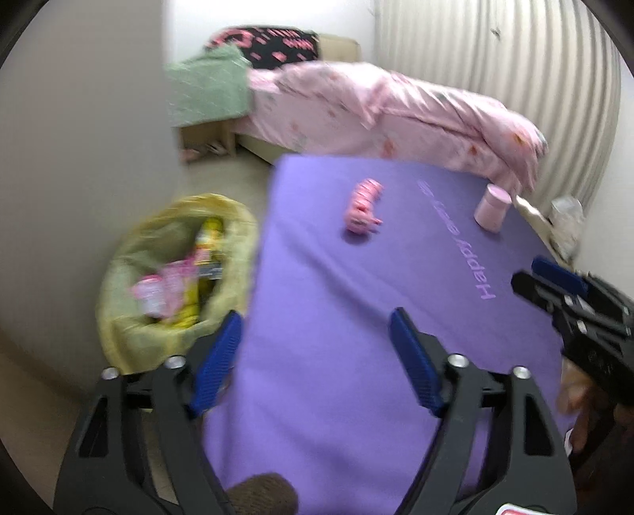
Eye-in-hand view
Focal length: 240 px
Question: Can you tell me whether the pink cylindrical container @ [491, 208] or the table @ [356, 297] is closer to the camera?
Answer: table

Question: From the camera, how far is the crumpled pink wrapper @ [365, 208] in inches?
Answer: 12.8

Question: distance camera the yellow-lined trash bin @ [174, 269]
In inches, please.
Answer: 12.2

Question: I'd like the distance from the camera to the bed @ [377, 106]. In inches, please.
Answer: 28.2

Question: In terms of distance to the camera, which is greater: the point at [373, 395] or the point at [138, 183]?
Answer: point at [138, 183]

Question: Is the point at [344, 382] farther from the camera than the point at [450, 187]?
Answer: no

